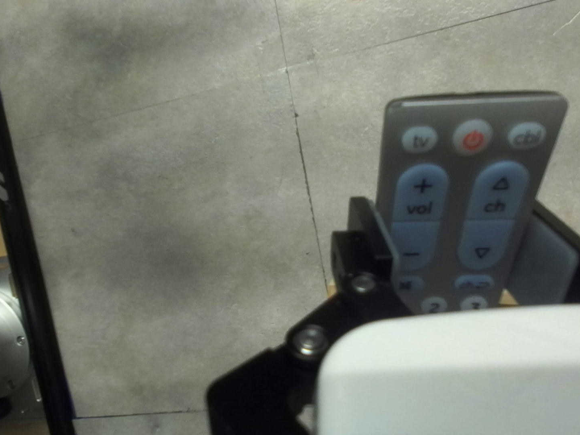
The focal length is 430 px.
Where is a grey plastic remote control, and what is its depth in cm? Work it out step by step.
Position in the image: (467, 142)
Edge pixels: (377, 193), (531, 207)
Span in pixels = sqrt((531 - 377)^2 + (207 - 193)^2) = 155 px
Physical span ≈ 4.8 cm
Distance from the camera = focal length * physical span / span in pixels = 430 * 4.8 / 155 = 13.3 cm
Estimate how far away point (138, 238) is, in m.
0.435
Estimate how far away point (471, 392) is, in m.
0.068
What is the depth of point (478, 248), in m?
0.142
